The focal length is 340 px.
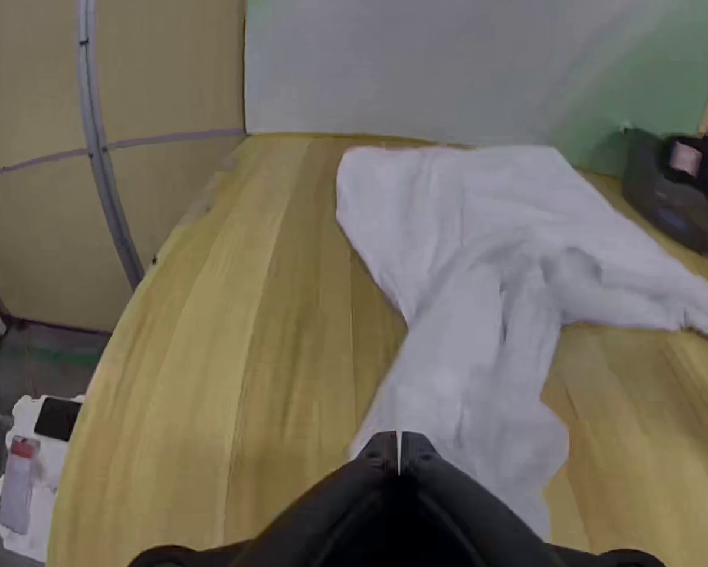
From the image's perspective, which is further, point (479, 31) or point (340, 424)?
point (479, 31)

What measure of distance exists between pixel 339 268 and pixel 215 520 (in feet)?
0.783

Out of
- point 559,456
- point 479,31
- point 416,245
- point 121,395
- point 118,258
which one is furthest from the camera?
point 118,258

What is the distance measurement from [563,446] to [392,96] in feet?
2.042

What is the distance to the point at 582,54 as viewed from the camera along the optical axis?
18.77 inches

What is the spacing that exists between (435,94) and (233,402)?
2.030 feet

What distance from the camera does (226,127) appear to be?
62.1cm

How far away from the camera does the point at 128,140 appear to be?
0.624 m

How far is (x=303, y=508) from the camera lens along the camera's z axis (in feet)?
0.226

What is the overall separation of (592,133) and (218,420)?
85.5 centimetres

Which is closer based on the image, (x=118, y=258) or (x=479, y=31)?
(x=479, y=31)

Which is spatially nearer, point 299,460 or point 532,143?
point 299,460

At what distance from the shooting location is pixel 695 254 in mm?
411

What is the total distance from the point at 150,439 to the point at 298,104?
0.602m

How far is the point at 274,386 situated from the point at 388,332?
0.100 metres

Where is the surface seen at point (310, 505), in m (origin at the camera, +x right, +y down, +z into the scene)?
(-0.012, 0.053, 0.070)

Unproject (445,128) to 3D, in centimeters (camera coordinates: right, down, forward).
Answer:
(17.8, -31.6, 61.7)

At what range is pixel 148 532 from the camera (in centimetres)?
14.2

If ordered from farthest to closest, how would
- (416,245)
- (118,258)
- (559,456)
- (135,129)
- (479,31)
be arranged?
(118,258)
(135,129)
(479,31)
(416,245)
(559,456)

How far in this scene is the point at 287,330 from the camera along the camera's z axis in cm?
26.6

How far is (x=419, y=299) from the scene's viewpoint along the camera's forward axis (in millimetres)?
288

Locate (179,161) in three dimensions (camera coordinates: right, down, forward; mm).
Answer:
(-397, -268, 664)

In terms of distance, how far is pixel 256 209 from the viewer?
40.4 centimetres
